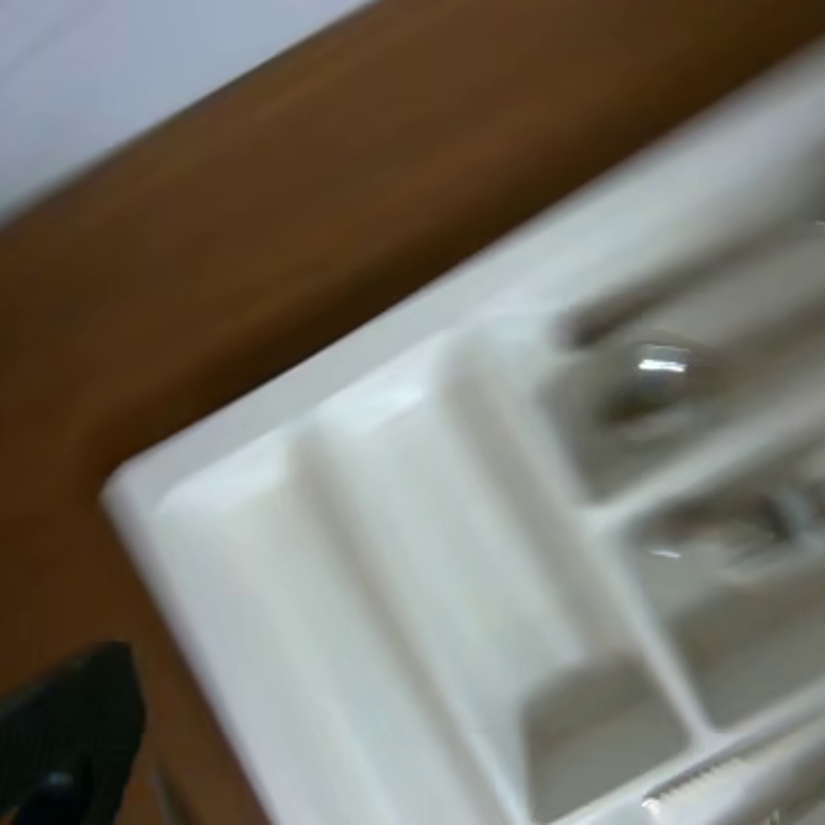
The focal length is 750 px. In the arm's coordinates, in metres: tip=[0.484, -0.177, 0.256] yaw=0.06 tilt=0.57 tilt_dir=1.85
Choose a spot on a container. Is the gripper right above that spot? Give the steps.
Container: pixel (381, 571)
Going straight down, the gripper lands at: (570, 538)
Offset right in the image ≈ -0.091 m
Offset up in the image ≈ -0.017 m
Image right, in the arm's axes = (cos(yaw), sin(yaw)) = (cos(0.06), sin(0.06)) = (0.998, 0.060)
Image up, in the arm's axes = (-sin(yaw), cos(yaw)) = (-0.060, 0.998)
Move = offset right × image right + offset up × image up = -0.091 × (0.998, 0.060) + (-0.017) × (-0.060, 0.998) = (-0.090, -0.022) m
Target = tip + move = (0.484, -0.177) + (-0.090, -0.022) = (0.394, -0.199) m
Distance to move = √((-0.090)² + (-0.022)²) = 0.093 m
Lined up (within 0.02 m)? 0.093 ≥ 0.02, so no
